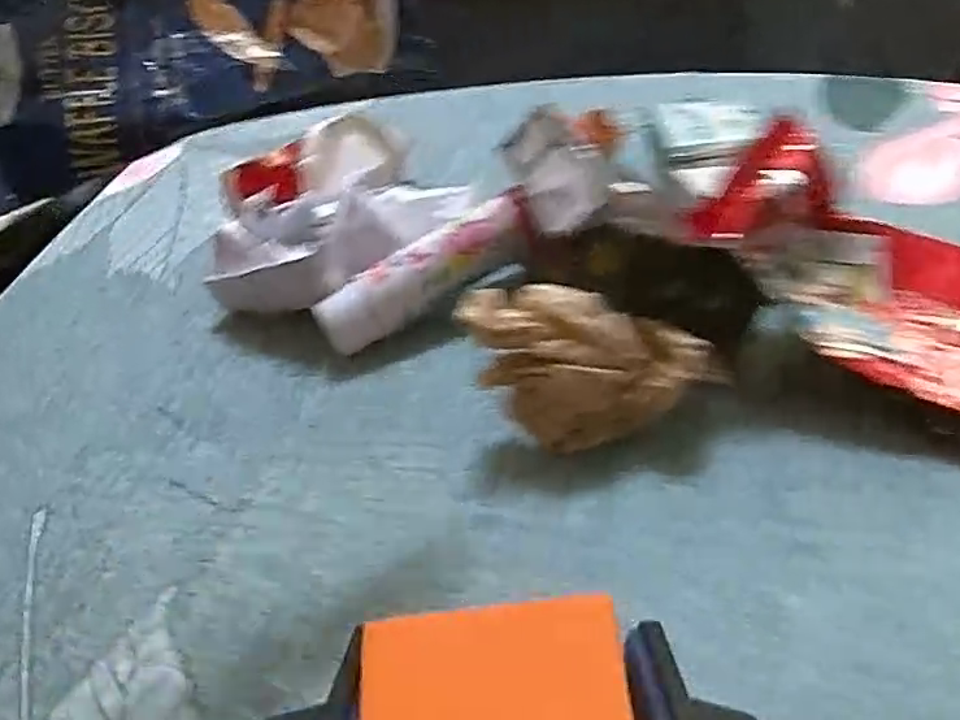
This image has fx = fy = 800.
For it to be horizontally centred in the picture, the red wrapper would have to travel to the left.
The brown paper wad, as compared with the red wrapper, is found further to the left in the image.
